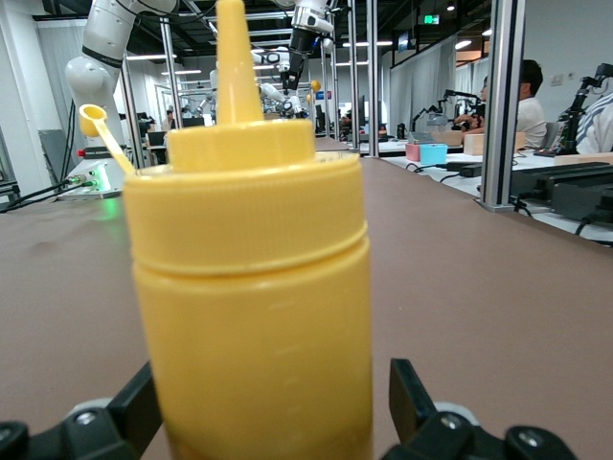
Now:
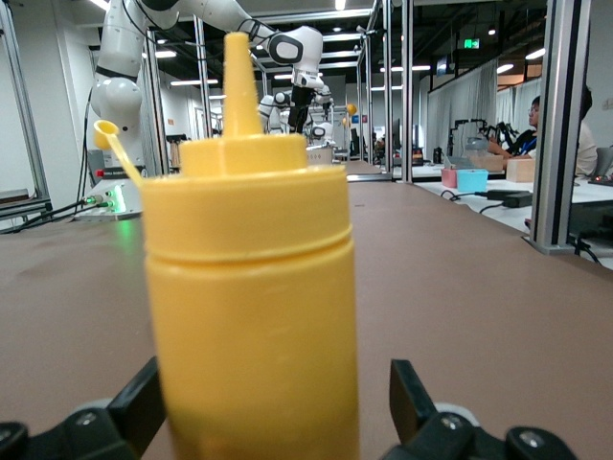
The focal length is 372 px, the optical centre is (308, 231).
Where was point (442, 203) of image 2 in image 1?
[407, 175]
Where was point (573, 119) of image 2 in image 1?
[512, 100]
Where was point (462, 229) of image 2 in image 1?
[425, 195]
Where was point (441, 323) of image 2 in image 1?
[411, 262]
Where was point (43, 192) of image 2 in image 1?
[9, 173]
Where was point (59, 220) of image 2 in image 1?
[42, 201]
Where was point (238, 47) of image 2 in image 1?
moved
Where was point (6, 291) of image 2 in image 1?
[32, 260]
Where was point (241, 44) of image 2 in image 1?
moved
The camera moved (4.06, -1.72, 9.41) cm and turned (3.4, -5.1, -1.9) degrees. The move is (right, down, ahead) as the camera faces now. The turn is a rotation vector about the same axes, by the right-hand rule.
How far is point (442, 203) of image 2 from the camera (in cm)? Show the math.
Same point in image 1: (407, 175)
Lens distortion: small
With the camera's turn undone = (407, 175) rotated by (-3.4, 5.1, 1.9) degrees = (444, 200)
Shift in y = 200 - 203 = -3 px, too small to triangulate
Depth ≈ 107.7 cm
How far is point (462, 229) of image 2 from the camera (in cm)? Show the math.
Same point in image 1: (425, 195)
Lens distortion: small
With the camera's turn undone = (425, 195) rotated by (-3.4, 5.1, 1.9) degrees = (463, 221)
Shift in y = 221 - 229 = -8 px, too small to triangulate
Depth ≈ 73.3 cm
